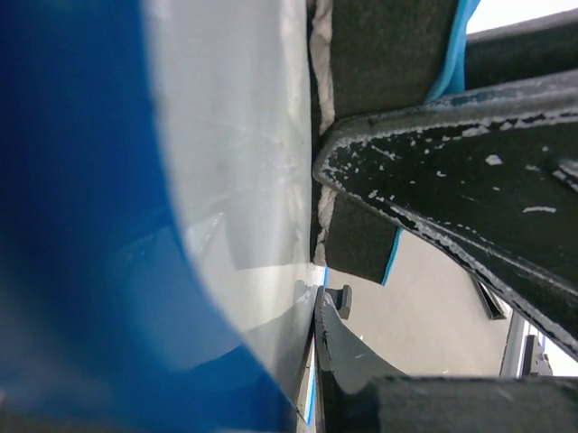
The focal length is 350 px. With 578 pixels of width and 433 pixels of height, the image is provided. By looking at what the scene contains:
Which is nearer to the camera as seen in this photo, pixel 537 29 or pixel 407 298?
pixel 537 29

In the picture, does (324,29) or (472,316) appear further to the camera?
(472,316)

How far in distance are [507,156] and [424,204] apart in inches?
0.60

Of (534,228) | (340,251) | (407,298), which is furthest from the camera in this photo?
(407,298)

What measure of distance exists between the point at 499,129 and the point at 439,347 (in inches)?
13.28

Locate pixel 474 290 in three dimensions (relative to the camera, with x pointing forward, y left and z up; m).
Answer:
(0.421, -0.218, -0.089)

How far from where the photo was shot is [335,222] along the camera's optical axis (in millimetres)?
90

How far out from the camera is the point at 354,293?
0.858ft

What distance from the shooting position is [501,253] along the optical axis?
61 mm

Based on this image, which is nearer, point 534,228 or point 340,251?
point 534,228

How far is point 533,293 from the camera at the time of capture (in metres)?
0.063

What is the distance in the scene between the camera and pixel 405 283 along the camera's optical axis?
0.315m

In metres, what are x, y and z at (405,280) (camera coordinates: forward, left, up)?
(0.317, -0.100, -0.057)

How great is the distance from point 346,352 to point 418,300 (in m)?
0.273

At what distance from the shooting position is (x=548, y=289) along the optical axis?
0.205 ft

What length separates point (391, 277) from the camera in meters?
0.302

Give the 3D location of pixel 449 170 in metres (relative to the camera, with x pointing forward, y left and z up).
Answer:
(0.055, -0.024, 0.007)

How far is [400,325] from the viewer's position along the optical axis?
0.297m

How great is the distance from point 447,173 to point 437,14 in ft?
0.080

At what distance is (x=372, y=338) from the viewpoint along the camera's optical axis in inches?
10.45

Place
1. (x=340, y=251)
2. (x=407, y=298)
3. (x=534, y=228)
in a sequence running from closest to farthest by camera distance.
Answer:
(x=534, y=228) → (x=340, y=251) → (x=407, y=298)

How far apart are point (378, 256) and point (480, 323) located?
39.4 centimetres
